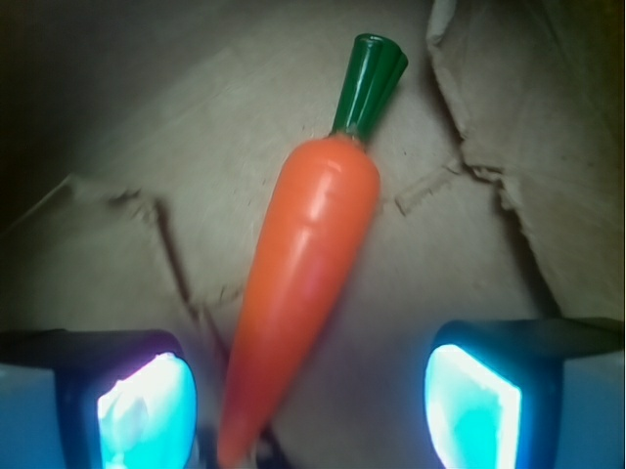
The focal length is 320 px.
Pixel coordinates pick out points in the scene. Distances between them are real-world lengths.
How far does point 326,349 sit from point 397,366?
24 mm

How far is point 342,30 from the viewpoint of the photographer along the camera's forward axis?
0.106m

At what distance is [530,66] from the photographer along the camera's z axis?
10.0 centimetres

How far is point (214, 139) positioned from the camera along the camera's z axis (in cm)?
11.0

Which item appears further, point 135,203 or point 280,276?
point 135,203

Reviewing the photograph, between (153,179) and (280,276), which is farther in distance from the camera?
(153,179)

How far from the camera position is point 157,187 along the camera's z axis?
0.363 feet

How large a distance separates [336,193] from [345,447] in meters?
0.085

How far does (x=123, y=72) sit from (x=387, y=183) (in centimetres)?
9.6

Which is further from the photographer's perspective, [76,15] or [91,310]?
[91,310]

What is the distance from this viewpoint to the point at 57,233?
0.109 meters

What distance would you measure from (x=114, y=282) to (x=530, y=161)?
146mm

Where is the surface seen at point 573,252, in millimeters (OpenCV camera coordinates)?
(91, 4, 99)

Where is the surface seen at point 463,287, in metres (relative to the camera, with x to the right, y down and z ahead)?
(0.055, 0.016, 0.105)

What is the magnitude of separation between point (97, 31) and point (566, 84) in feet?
0.508

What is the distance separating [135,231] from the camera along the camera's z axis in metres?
0.109

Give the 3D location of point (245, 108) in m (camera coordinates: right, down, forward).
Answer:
(-0.018, -0.045, 0.110)

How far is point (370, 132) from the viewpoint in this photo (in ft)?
0.320

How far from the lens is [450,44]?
9.9cm

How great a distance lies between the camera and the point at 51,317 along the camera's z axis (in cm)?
11.0
